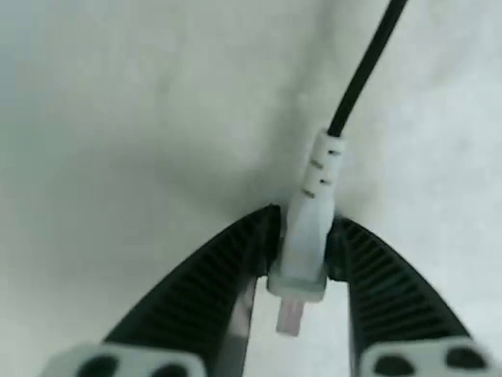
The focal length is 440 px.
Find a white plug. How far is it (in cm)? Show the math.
Position in the image: (299, 274)
Opposite edges: (282, 332), (339, 138)
Apparent size = sqrt((339 - 282)**2 + (332 - 138)**2) = 202 px
Real size ~ 5.9 cm
Depth = focal length * real size / apparent size = 440 * 5.9 / 202 = 12.9 cm
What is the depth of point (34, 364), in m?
0.166
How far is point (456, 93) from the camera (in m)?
0.125
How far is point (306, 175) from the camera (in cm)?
12.0
